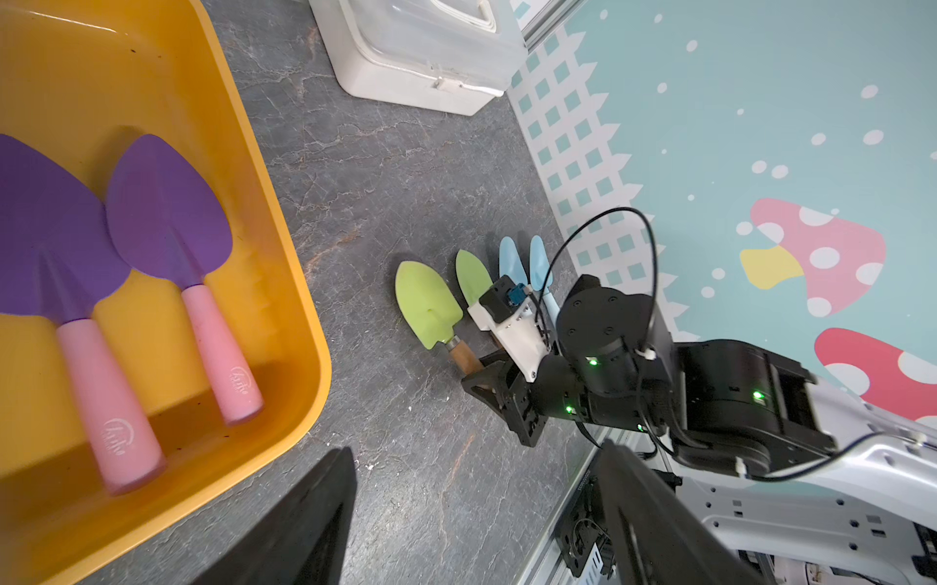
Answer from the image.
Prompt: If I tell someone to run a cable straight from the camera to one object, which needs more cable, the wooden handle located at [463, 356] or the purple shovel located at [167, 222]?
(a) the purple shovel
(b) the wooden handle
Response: (b)

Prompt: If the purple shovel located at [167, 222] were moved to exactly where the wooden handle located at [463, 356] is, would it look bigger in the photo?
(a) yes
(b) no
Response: (b)

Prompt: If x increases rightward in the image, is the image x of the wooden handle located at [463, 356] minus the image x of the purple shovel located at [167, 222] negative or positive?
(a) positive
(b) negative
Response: (a)

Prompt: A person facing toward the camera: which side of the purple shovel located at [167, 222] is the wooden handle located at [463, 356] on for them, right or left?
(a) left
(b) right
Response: (a)

